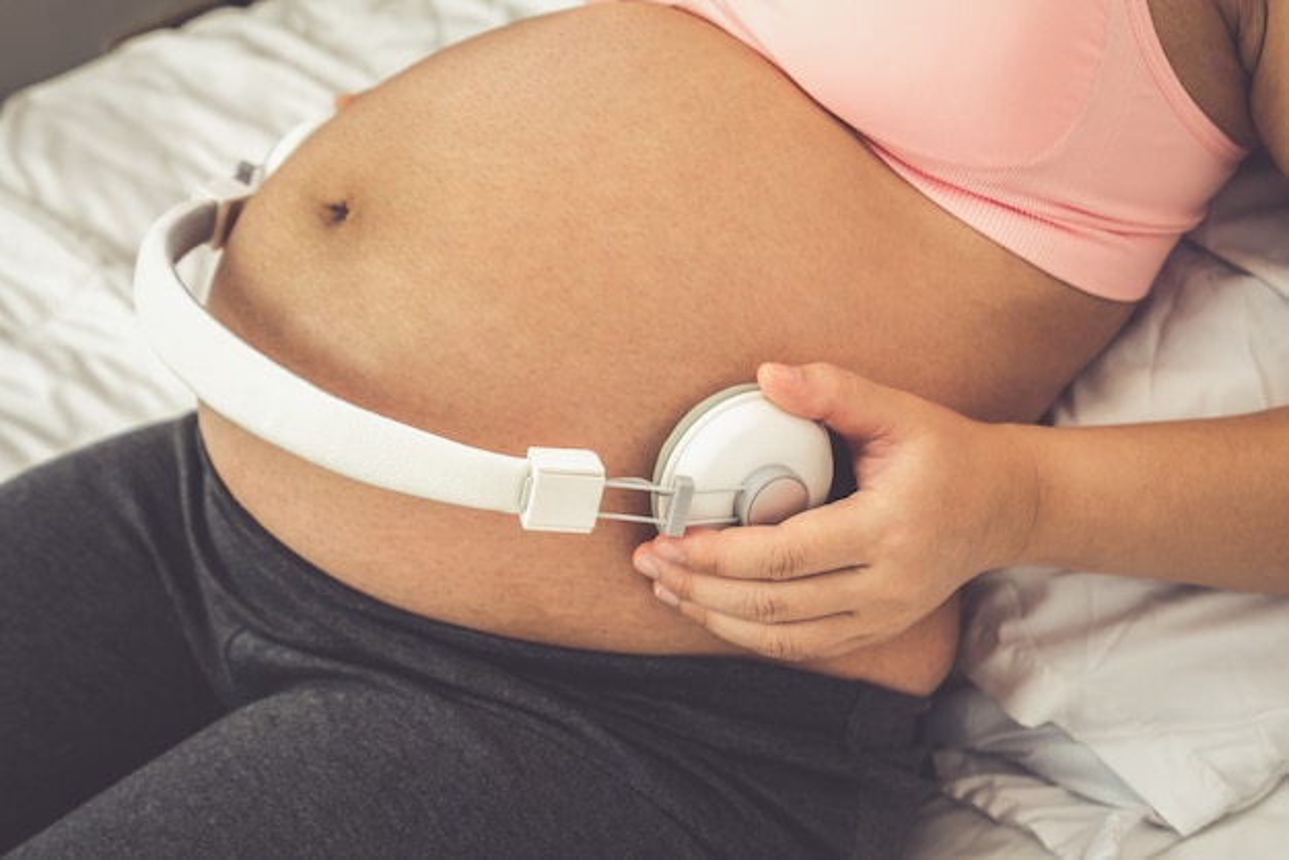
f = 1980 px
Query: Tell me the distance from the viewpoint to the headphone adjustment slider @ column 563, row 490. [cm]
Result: 63.0 cm
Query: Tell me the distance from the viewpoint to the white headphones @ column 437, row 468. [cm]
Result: 62.6 cm
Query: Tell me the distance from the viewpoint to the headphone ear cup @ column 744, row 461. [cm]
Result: 66.1 cm
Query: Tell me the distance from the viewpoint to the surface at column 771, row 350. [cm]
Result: 69.6 cm
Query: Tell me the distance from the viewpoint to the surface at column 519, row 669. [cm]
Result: 70.4 cm
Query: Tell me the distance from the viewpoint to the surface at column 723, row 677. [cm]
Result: 70.7 cm
